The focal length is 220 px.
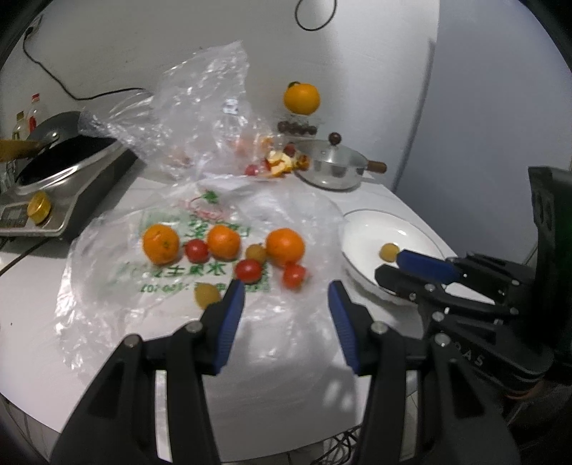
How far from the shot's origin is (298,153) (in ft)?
1.412

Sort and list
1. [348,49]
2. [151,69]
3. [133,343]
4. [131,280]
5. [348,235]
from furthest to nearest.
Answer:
[348,49], [151,69], [348,235], [131,280], [133,343]

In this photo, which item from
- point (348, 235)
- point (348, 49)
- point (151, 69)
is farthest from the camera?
point (348, 49)

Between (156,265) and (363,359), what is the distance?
0.238 metres

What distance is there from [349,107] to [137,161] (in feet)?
2.220

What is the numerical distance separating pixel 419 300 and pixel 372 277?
14.3 cm

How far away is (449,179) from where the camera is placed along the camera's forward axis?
1.551ft

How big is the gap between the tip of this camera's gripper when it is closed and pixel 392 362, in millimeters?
83

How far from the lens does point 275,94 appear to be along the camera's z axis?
562 millimetres

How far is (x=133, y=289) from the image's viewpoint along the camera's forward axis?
7.43 inches

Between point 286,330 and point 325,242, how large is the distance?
0.113m

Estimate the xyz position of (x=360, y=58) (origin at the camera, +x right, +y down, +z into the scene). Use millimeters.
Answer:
(257, -576, 530)

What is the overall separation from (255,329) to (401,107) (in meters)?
0.908

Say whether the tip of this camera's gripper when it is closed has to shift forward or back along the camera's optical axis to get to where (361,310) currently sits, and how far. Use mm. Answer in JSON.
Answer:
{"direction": "back", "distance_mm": 39}

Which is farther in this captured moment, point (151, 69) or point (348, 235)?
point (151, 69)

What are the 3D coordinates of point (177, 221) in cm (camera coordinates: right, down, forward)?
(-14.3, -1.3, 27.1)

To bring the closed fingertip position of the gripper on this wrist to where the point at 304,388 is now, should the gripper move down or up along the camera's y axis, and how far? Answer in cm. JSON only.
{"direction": "down", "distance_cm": 9.5}

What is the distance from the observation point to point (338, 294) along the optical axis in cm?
10.6

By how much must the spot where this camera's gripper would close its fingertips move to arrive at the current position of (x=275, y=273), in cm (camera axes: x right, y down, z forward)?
(-1.0, 1.3, 11.6)

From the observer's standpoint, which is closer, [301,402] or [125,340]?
[125,340]

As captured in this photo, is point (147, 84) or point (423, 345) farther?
point (147, 84)

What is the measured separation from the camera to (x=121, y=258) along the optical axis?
214 millimetres

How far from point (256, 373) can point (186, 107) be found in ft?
1.201

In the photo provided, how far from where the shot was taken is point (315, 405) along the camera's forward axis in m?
0.135

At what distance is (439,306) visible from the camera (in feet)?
0.309

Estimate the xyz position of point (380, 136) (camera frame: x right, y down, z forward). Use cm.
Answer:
(37.7, -37.1, 74.3)

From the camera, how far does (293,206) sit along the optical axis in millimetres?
280
